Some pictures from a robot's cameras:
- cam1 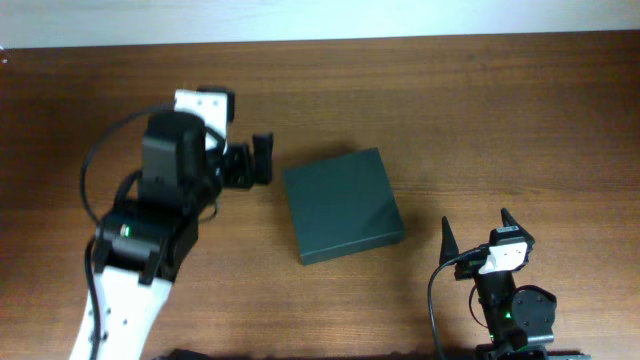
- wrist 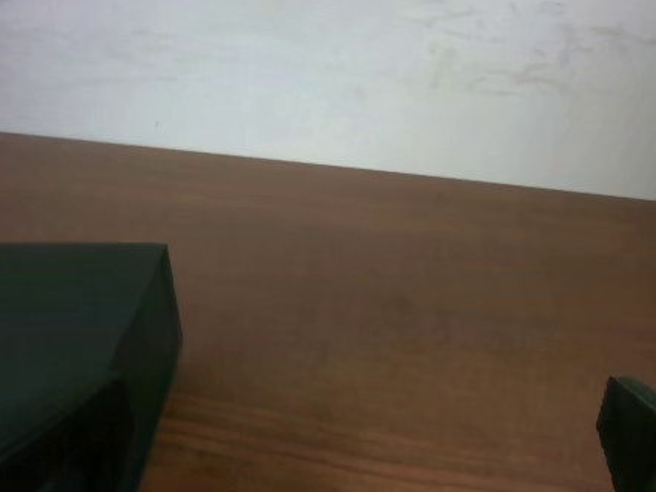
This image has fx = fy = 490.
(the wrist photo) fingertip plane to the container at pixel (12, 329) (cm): 11
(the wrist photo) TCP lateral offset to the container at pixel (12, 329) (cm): left: 16
